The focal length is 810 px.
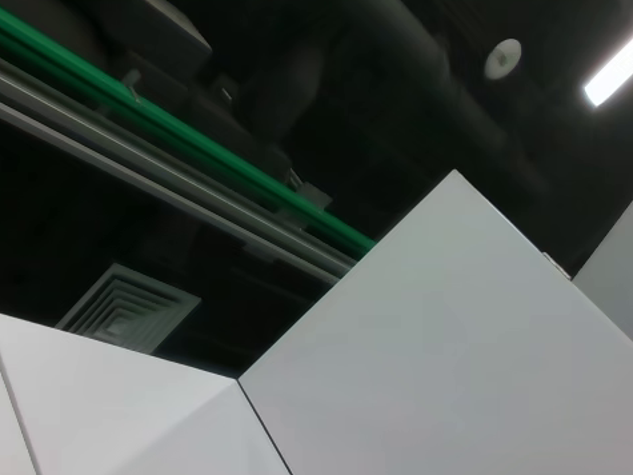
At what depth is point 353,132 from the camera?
376.1cm

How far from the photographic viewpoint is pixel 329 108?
3.559 m

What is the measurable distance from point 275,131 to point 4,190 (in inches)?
39.02

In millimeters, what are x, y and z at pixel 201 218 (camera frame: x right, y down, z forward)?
(-376, -64, 2647)

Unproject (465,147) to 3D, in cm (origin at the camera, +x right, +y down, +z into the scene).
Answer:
(79.1, -48.0, 439.5)

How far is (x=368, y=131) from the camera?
381.8 centimetres

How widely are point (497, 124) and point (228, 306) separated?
6.226ft

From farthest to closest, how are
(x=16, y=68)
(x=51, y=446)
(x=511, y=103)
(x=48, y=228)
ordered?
1. (x=511, y=103)
2. (x=48, y=228)
3. (x=16, y=68)
4. (x=51, y=446)

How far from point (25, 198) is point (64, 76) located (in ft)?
2.031

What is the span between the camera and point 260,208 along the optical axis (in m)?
2.930

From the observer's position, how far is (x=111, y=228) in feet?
9.420

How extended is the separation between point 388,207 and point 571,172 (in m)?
1.558

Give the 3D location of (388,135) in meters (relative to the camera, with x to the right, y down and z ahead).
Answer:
(0.343, -0.489, 3.919)

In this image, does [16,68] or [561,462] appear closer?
[561,462]

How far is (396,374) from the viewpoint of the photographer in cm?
95.9

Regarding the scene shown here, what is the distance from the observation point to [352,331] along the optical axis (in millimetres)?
1007

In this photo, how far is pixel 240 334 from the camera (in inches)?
146.17

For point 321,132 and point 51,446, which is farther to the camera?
point 321,132

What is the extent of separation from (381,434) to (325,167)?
292.9 centimetres

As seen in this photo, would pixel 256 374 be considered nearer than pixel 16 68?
Yes

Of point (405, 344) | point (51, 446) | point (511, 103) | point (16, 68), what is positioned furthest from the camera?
point (511, 103)

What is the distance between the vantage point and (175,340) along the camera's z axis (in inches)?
134.34

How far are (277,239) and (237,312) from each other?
71.0 cm
